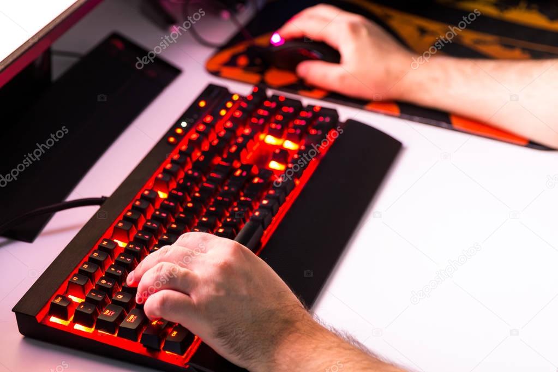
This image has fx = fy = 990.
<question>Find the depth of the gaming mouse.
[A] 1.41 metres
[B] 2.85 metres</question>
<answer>[A] 1.41 metres</answer>
